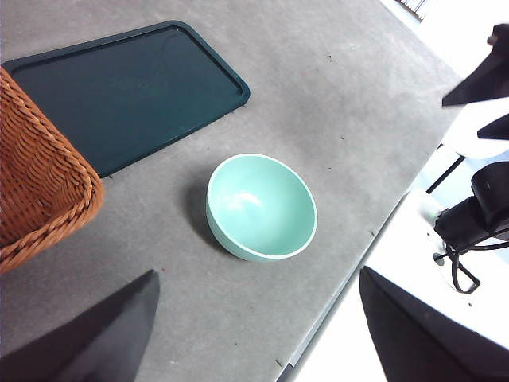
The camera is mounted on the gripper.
[request] For alignment with the basket at (40, 192), what lateral step should the arm take?
Options: 7.7 inches right | 7.7 inches left
[reply] 7.7 inches left
[request] tcp to the basket at (40, 192) along the approach axis, how far
Options: 2.4 inches | 7.7 inches | 1.3 inches | 4.2 inches
[reply] 7.7 inches
